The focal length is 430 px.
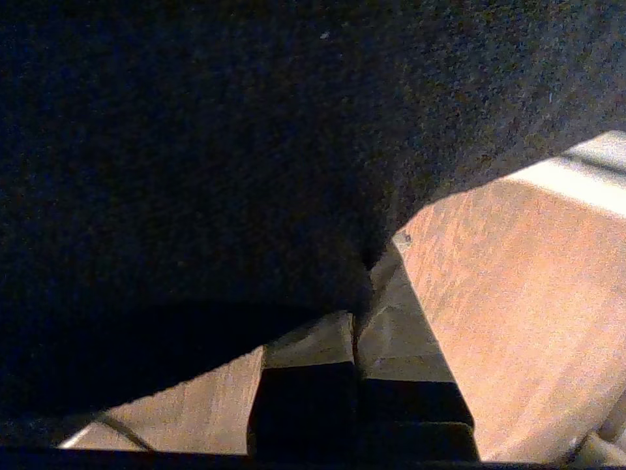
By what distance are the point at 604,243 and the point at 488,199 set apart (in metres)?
0.630

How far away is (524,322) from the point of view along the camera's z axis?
1016 millimetres

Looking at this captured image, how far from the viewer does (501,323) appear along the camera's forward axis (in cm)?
94.4

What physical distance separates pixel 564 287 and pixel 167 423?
3.319ft

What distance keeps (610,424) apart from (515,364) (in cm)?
134.7

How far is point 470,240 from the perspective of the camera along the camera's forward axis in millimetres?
748

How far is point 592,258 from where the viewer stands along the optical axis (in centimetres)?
113.1

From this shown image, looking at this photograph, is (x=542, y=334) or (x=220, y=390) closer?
(x=220, y=390)

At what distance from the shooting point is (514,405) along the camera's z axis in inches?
46.15

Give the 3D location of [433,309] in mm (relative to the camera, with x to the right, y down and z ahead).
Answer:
(212, 130, 754)

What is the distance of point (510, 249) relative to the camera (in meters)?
0.852

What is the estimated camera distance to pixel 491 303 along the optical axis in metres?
0.887

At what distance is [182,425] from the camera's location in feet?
1.656

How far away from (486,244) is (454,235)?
4.36 inches

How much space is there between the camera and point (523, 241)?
87.7 cm

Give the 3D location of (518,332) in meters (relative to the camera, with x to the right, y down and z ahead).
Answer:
(0.482, 0.230, 1.012)

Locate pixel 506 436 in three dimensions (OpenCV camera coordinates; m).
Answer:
(0.563, 0.587, 1.243)

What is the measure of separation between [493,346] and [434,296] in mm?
326

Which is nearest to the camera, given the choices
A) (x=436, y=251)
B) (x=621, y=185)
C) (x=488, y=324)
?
(x=621, y=185)

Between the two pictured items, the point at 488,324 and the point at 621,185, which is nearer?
the point at 621,185

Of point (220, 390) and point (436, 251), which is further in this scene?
point (436, 251)

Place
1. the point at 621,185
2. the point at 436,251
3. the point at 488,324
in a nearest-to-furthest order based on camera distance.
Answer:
the point at 621,185 < the point at 436,251 < the point at 488,324

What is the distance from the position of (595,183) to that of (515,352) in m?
0.693
